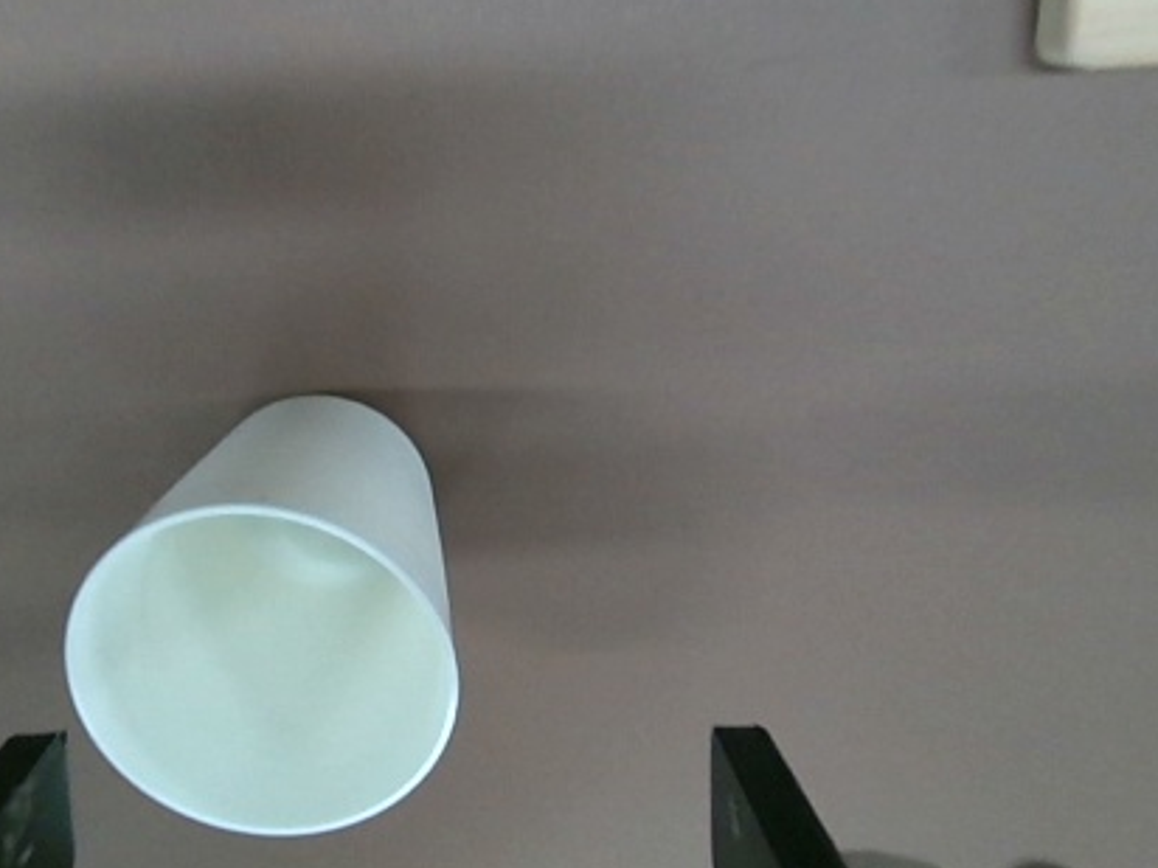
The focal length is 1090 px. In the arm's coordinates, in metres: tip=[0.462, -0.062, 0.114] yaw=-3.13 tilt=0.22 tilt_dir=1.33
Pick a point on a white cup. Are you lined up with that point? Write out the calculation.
White cup: at (259, 633)
Going straight down, the gripper lands at: (418, 570)
Error right in the picture ≈ -0.041 m
Error up in the picture ≈ -0.039 m
Picture right, in the arm's axes = (cos(yaw), sin(yaw)) = (cos(-3.13), sin(-3.13)) = (-1.000, -0.012)
Picture up, in the arm's axes = (-sin(yaw), cos(yaw)) = (0.012, -1.000)
Move = error right * picture right + error up * picture up = -0.041 * (-1.000, -0.012) + (-0.039) * (0.012, -1.000) = (0.041, 0.039) m
New position = tip + move = (0.462, -0.062) + (0.041, 0.039) = (0.503, -0.023) m
Distance to move = sqrt(0.041^2 + 0.039^2) = 0.057 m
Lined up (within 0.02 m)? 0.057 >= 0.02, so no
